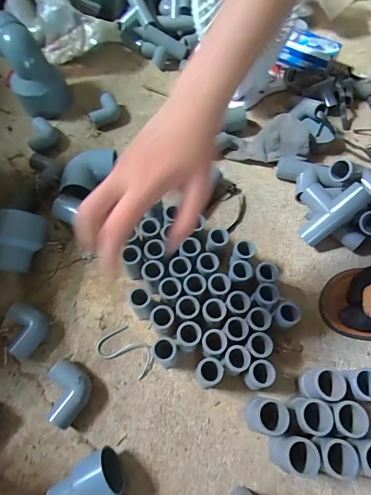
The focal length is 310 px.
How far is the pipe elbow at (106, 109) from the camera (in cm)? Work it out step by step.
Opposite edges: (89, 118), (117, 103)
Actual size ~ 6.0 cm
Size in the image = sqrt((117 - 89)**2 + (118 - 103)**2) = 32 px
Depth = focal length * actual size / size in the image = 310 * 6.0 / 32 = 58.1 cm
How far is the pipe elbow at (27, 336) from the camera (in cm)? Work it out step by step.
Opposite edges: (23, 303), (23, 359)
Actual size ~ 7.1 cm
Size in the image = 359 - 303 = 56 px
Depth = focal length * actual size / size in the image = 310 * 7.1 / 56 = 39.3 cm
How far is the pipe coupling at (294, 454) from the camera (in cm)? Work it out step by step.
Opposite edges: (269, 456), (320, 456)
Actual size ~ 5.4 cm
Size in the image = 320 - 269 = 51 px
Depth = focal length * actual size / size in the image = 310 * 5.4 / 51 = 32.8 cm
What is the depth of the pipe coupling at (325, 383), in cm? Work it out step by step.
Opposite edges: (298, 385), (347, 385)
Actual size ~ 5.6 cm
Size in the image = 347 - 298 = 49 px
Depth = focal length * actual size / size in the image = 310 * 5.6 / 49 = 35.4 cm
